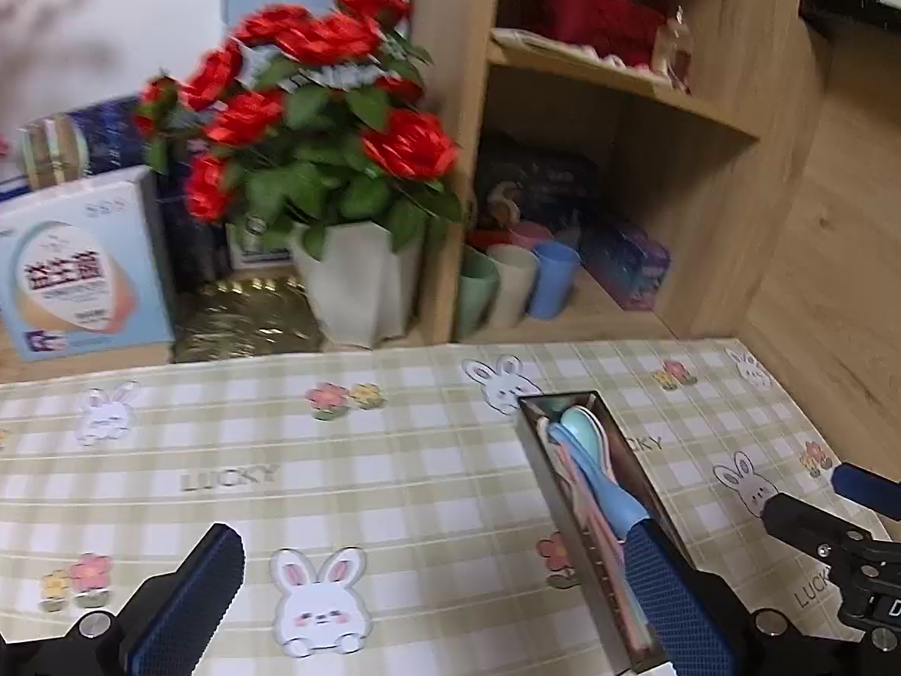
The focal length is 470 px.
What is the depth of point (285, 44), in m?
0.28
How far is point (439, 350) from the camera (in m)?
0.58
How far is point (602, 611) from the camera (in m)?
0.31
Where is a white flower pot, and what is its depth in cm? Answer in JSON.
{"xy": [363, 286], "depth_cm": 51.8}
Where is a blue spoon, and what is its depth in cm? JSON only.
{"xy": [624, 511], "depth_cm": 38.5}
